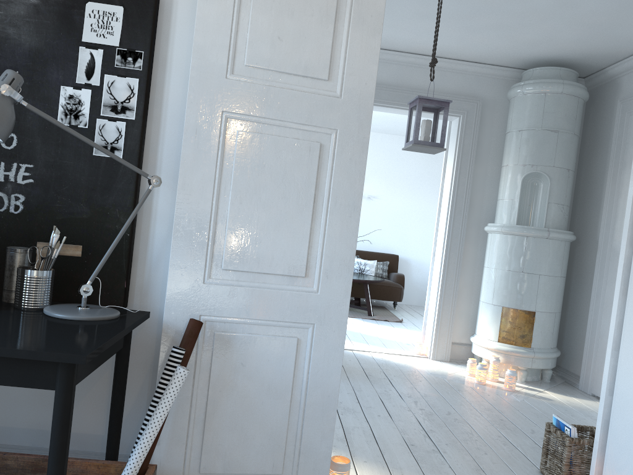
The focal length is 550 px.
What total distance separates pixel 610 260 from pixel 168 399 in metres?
4.06

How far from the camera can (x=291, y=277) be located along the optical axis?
200 centimetres

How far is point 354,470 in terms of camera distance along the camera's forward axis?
2605 millimetres

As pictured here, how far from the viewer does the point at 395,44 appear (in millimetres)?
4861

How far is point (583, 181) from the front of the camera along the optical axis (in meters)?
5.16

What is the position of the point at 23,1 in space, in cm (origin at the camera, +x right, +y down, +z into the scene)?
(-104, -87, 194)

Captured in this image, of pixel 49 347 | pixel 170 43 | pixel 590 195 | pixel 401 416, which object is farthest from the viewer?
pixel 590 195

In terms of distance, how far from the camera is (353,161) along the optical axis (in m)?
2.02

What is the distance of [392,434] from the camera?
10.3 ft

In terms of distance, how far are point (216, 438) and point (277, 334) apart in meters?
0.43

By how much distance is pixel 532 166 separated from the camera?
472 cm

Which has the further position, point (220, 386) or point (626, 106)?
point (626, 106)

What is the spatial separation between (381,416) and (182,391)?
71.6 inches

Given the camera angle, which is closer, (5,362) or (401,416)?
(5,362)

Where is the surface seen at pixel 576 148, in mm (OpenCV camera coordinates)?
(2270, -863, 4786)

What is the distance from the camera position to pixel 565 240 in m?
4.69

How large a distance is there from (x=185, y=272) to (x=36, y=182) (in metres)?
0.64

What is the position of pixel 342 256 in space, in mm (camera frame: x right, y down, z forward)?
(98, 33, 2034)

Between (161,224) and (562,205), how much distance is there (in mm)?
3812

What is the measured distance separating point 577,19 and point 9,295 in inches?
157

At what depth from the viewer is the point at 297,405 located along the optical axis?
6.69 ft

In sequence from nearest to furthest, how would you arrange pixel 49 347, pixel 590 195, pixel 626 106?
pixel 49 347 < pixel 626 106 < pixel 590 195

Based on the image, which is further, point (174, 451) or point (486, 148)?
point (486, 148)
